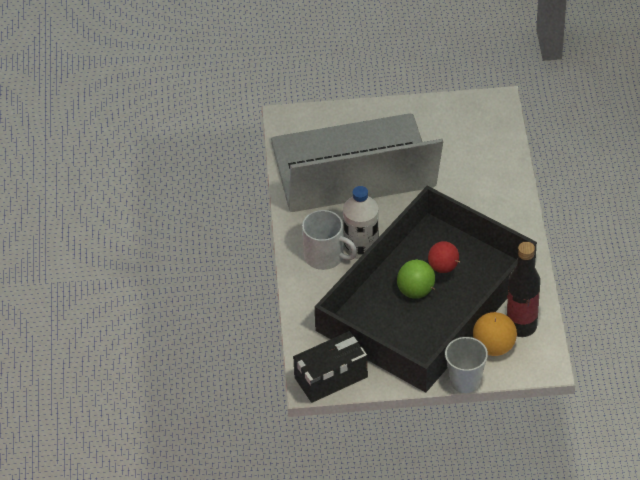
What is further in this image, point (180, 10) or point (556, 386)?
point (180, 10)

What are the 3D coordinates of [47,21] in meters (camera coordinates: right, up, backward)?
(-0.734, 0.588, -6.000)

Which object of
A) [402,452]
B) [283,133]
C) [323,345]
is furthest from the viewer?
[402,452]

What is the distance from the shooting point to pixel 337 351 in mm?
4195

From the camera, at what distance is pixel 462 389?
4200mm

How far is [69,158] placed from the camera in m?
5.67

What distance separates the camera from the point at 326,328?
428.6cm

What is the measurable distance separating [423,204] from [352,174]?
0.526 feet

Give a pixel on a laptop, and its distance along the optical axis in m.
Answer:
[357, 168], 4.401 m

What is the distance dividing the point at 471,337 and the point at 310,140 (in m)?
0.61

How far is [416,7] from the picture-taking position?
5.99 meters

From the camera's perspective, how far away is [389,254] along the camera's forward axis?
4433mm

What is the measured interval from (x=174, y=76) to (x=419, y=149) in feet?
5.24

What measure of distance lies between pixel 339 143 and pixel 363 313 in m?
0.45

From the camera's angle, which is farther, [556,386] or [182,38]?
[182,38]

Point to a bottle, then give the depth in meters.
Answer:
(360, 221), 4.346 meters

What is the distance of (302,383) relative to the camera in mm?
4208

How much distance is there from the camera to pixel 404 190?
14.875 ft

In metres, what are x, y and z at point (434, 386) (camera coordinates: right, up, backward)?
(0.217, -0.278, -4.223)
